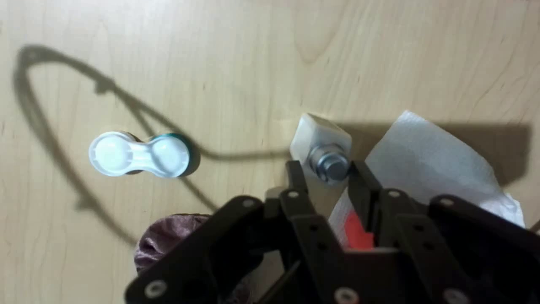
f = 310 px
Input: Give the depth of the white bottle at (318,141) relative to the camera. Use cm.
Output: Depth: 17.4 centimetres.
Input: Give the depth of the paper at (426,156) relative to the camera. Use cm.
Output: Depth: 22.6 centimetres.
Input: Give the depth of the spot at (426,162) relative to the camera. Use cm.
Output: Depth: 22.8 centimetres.
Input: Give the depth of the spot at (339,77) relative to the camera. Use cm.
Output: Depth: 21.7 centimetres.
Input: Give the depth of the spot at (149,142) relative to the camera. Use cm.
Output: Depth: 21.4 centimetres.
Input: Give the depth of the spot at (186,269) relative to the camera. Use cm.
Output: Depth: 8.6 centimetres.
